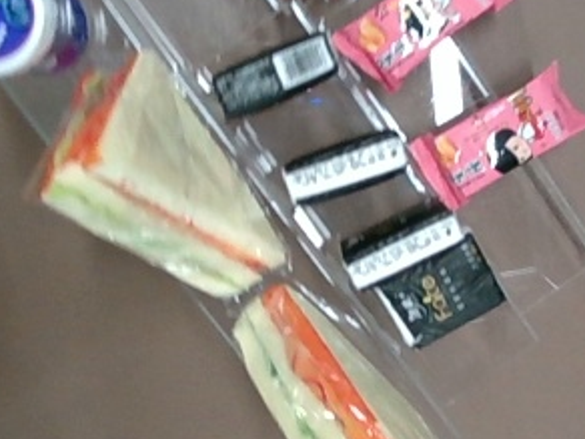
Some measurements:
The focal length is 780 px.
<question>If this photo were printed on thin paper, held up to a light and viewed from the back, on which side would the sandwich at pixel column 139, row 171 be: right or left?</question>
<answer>right</answer>
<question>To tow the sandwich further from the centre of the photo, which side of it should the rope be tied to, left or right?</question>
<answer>left</answer>
